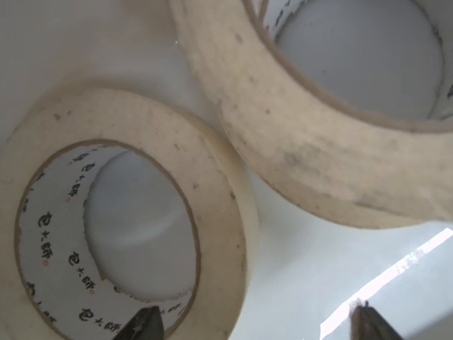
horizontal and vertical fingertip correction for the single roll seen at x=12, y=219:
99 mm left / 21 mm up
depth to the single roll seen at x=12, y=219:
109 mm
